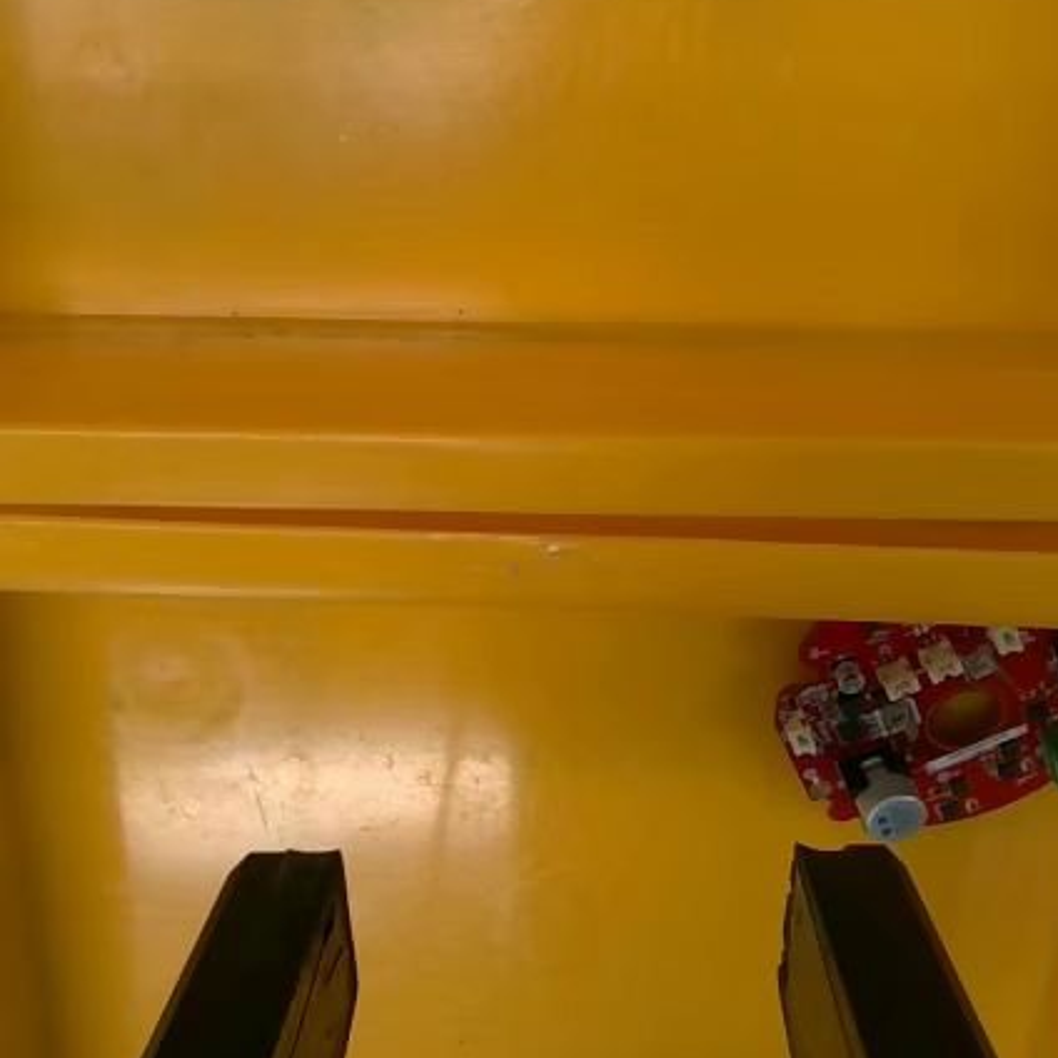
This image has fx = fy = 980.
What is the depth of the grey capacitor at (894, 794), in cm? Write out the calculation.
Actual span ~ 1.5 cm
Edges: (860, 812), (913, 785)
Span in pixels = sqrt((913 - 860)**2 + (812 - 785)**2) = 59 px
Distance = focal length * actual span / span in pixels = 980 * 1.5 / 59 = 24.9 cm
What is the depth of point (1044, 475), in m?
0.172
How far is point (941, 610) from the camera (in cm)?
18.0
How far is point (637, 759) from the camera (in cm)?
26.6
